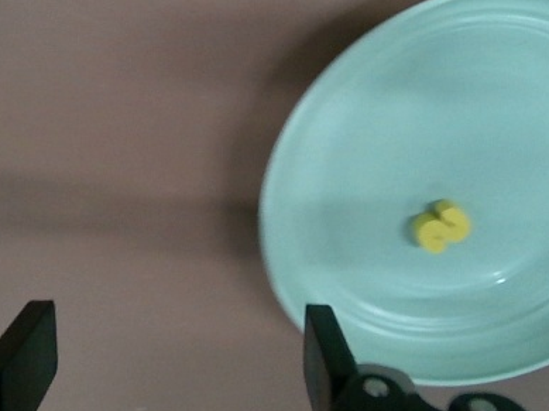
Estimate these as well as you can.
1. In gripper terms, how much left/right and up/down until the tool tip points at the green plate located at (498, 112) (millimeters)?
137 millimeters to the right, 56 millimeters up
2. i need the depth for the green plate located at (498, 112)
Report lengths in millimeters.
243 millimeters
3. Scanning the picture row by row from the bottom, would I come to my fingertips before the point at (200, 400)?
no
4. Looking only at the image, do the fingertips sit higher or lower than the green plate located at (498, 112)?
lower
